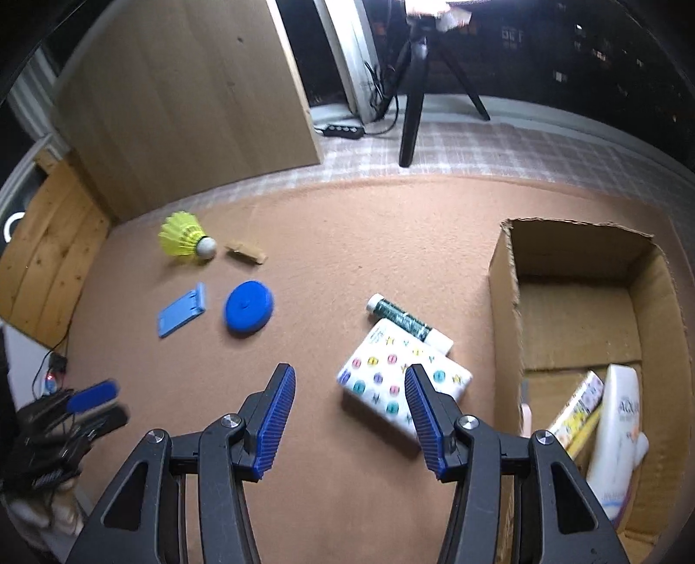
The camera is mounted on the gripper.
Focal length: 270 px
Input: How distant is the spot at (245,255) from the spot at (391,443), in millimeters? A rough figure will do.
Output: 228
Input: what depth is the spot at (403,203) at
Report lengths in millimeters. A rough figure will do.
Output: 257
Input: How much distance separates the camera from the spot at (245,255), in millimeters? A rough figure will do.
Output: 269
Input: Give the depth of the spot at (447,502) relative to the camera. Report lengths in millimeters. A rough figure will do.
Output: 138
